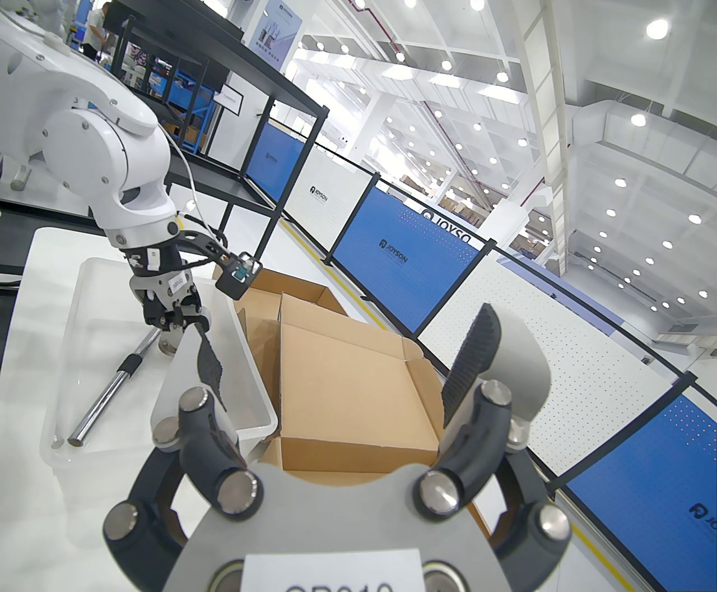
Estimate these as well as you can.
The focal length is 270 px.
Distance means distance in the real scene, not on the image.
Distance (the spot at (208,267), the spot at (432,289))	7 ft
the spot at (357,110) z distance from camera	19 ft
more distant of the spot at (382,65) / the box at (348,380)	The spot at (382,65)
